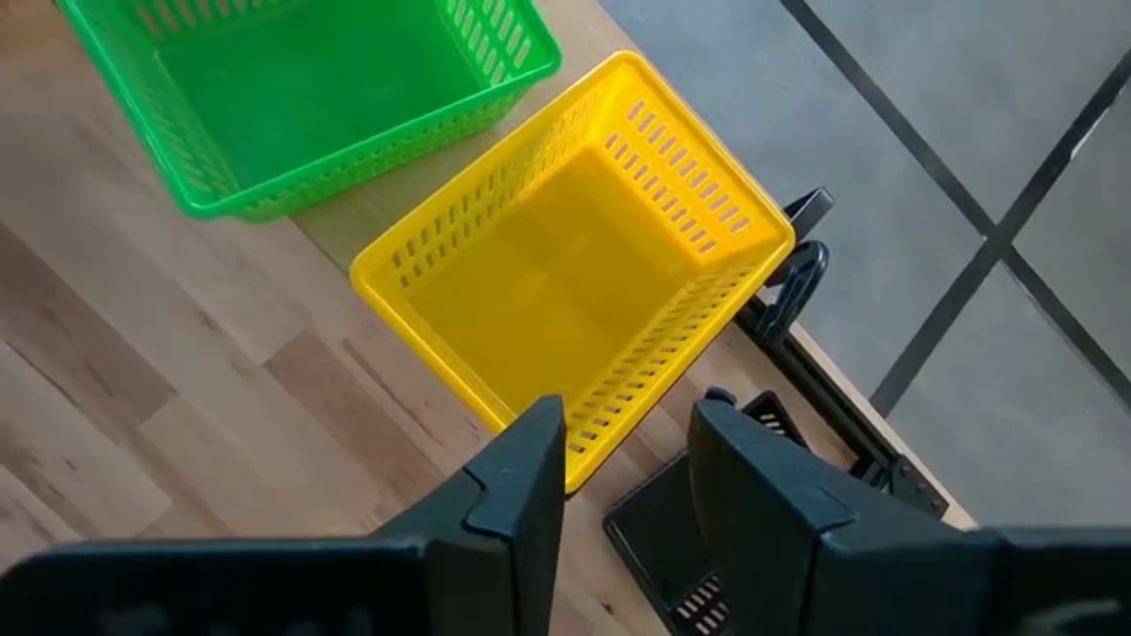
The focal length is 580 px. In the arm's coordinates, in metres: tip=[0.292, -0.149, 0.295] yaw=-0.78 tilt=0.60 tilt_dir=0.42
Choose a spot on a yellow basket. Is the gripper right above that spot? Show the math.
Yellow basket: pixel (559, 280)
Going straight down, the gripper lands at: (486, 428)
Gap right in the image ≈ 0.020 m
Gap up in the image ≈ 0.071 m
Image right, in the arm's axes = (cos(yaw), sin(yaw)) = (cos(-0.78), sin(-0.78)) = (0.711, -0.703)
Image up, in the arm's axes = (-sin(yaw), cos(yaw)) = (0.703, 0.711)
Move = gap right · image right + gap up · image up = 0.020 · (0.711, -0.703) + 0.071 · (0.703, 0.711) = (0.064, 0.036) m
Goal = tip + move = (0.292, -0.149) + (0.064, 0.036) = (0.356, -0.113) m
Length of the move = √(0.064² + 0.036²) = 0.073 m
Lined up (within 0.02 m)? 0.073 ≥ 0.02, so no
